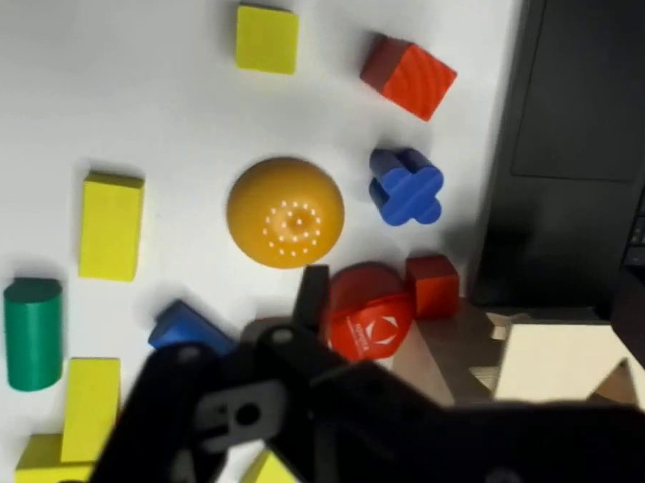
(1) Is the list [the red rectangular block at (432, 276), the orange dome] already sorted by image x from largest to smallest, with x growing rightward?
A) yes
B) no
Solution: A
(2) If the image is turned a quarter turn clockwise, does the orange dome end up lower or higher than the red rectangular block at (432, 276)?
A) lower
B) higher
Solution: B
(3) Which is less likely to get stuck when fed through a small hole, the yellow cube at (268, 26) or the orange dome?
A) the yellow cube
B) the orange dome
Solution: A
(4) With left and right reversed by mistake, which of the yellow cube at (268, 26) or the yellow block at (111, 211) would be picked as 'the one on the left'?
A) the yellow cube
B) the yellow block
Solution: A
(5) Which would be less likely to stick out past the edges of a small coaster if placed on it, the orange dome or the red rectangular block at (432, 276)?
A) the orange dome
B) the red rectangular block
Solution: B
(6) Scanning this photo from top to bottom, which do you reach first, the yellow cube at (268, 26) or the orange dome?
A) the yellow cube
B) the orange dome
Solution: A
